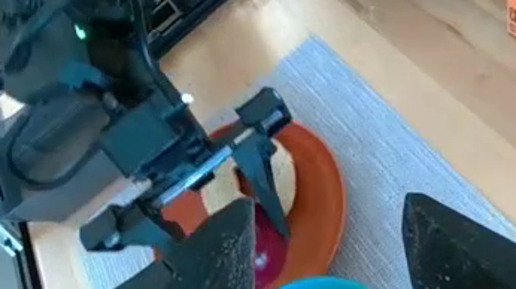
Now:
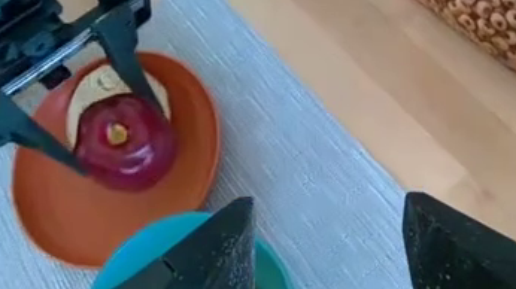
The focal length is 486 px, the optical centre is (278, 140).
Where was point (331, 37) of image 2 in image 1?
[453, 95]
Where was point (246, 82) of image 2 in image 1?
[368, 142]
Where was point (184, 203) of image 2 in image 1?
[310, 267]
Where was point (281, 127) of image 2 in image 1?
[405, 187]
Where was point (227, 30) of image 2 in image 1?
[346, 92]
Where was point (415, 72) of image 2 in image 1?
out of view
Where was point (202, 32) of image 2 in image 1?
[321, 94]
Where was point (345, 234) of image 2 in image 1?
out of view
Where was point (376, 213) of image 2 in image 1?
hidden
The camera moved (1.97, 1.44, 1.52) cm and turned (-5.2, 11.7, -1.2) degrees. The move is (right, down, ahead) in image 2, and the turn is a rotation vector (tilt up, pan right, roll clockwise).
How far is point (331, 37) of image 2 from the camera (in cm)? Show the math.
Same point in image 1: (453, 95)
Lens distortion: small
Without the rotation = (453, 95) rotated by (5.2, -11.7, 1.2) degrees = (350, 56)
Parallax in x = 350 − 331 = 19 px
Pixels from centre = 350 − 278 = 72 px
Depth = (focal length × move right − pixels from centre × move ahead) ÷ parallax = (486 × 1.97 − 72 × 1.52) ÷ 19 = (957.42 − 109.44) ÷ 19 = 847.98 ÷ 19 = 44.6 cm
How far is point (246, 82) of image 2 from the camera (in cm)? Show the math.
Same point in image 1: (368, 142)
Lens distortion: small
Without the rotation = (368, 142) rotated by (5.2, -11.7, 1.2) degrees = (268, 99)
Parallax in x = 268 − 246 = 22 px
Pixels from centre = 268 − 278 = -10 px
Depth = (focal length × move right − pixels from centre × move ahead) ÷ parallax = (486 × 1.97 − (-10) × 1.52) ÷ 22 = (957.42 − (-15.2)) ÷ 22 = 972.62 ÷ 22 = 44.2 cm
